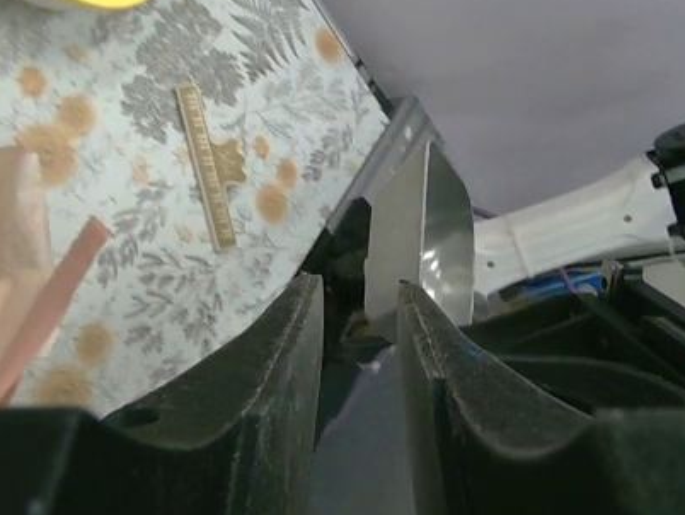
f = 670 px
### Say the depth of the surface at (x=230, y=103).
Approx. 0.628 m.

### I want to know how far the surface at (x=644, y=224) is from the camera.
Approx. 0.529 m.

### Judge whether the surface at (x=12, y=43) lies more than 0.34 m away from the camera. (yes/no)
Yes.

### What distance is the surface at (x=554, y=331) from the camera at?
Approx. 0.300 m.

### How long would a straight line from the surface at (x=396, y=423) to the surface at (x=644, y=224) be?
Approx. 0.355 m.

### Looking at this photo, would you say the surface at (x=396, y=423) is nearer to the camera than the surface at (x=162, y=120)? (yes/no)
No.

